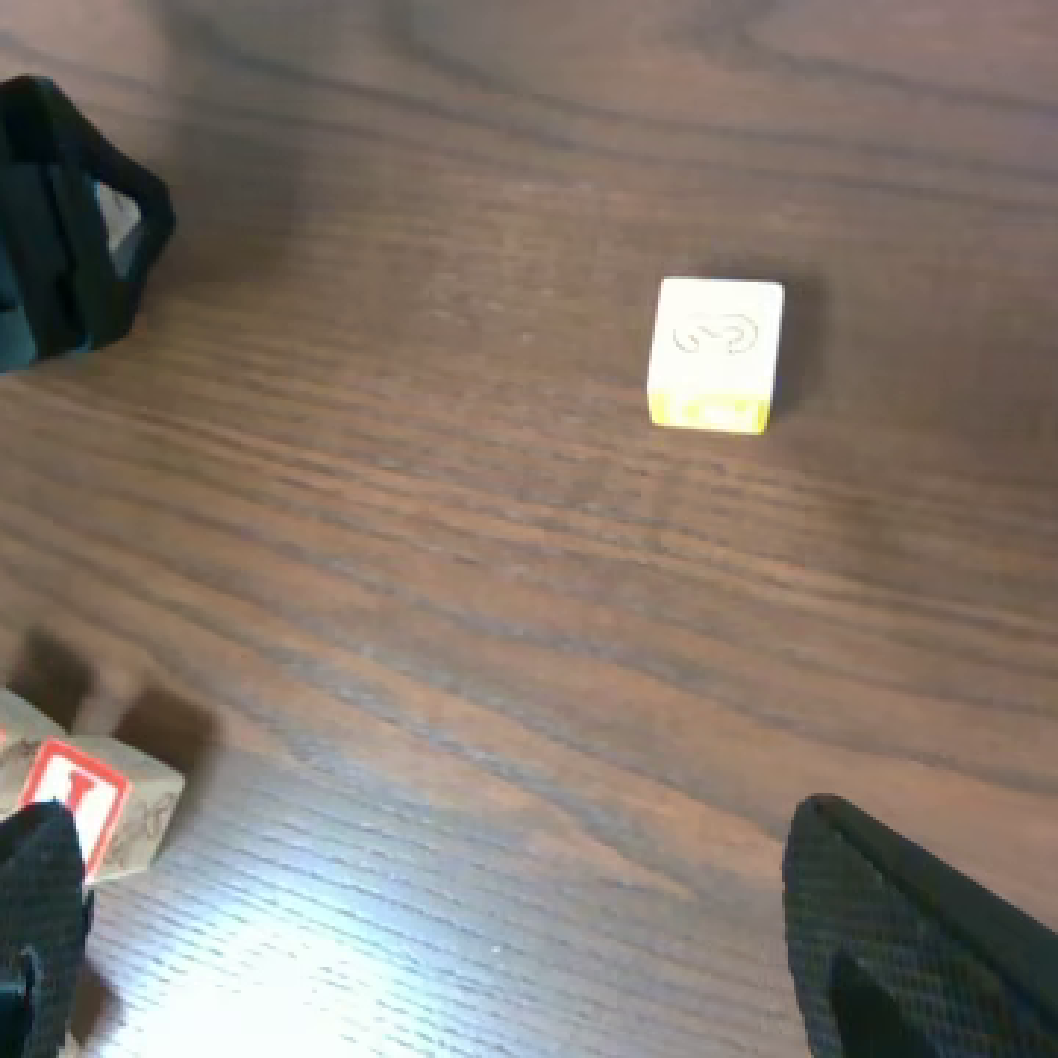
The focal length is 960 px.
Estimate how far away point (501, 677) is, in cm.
26.1
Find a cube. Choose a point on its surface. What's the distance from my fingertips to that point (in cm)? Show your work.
Where the fingertips would meet: at (418, 874), depth: about 9.5 cm
Cube: at (98, 777), depth: about 25.3 cm
Forward = object depth - fingertip depth = 25.3 - 9.5 = 15.8 cm
Right of the fingertips: about -8.5 cm
Down from the fingertips: about 3.3 cm
Straight-line distance = sqrt(forward^2 + right^2 + down^2) = sqrt(15.8^2 + (-8.5)^2 + 3.3^2) = 18.2 cm
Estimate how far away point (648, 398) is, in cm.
26.7
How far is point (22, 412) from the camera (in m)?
0.324
